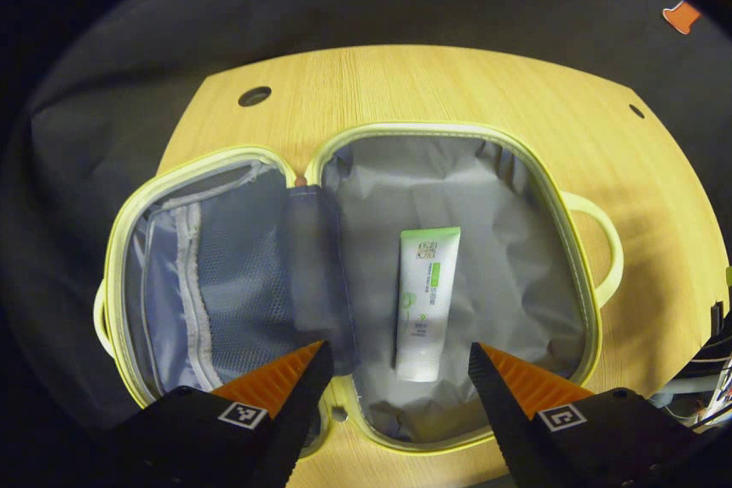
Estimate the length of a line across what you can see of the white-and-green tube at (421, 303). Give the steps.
True span ≈ 4.3 cm
Edges: (398, 303), (449, 305)
Apparent span = √((449 - 398)² + (305 - 303)²) = 51 px
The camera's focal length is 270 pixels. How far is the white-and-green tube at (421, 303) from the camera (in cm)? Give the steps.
Distance = focal length × true span / apparent span = 270 × 4.3 / 51 = 22.8 cm
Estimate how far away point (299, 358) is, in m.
0.122
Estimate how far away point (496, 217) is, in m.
0.293
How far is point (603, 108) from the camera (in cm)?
42.9
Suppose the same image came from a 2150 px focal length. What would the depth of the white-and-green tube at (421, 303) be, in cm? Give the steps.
Distance = focal length × true span / apparent span = 2150 × 4.3 / 51 = 181.3 cm
